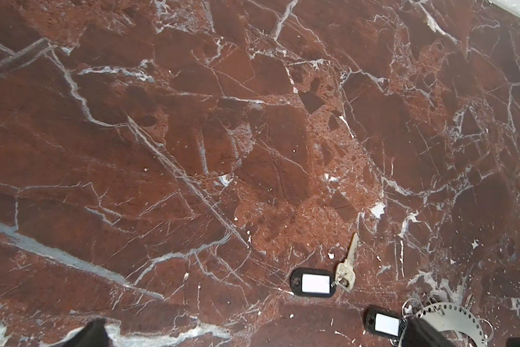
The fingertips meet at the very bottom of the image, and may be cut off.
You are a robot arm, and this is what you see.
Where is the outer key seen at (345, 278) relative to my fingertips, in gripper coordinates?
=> Right 88 millimetres, down 132 millimetres, forward 152 millimetres
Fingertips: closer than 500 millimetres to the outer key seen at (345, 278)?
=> Yes
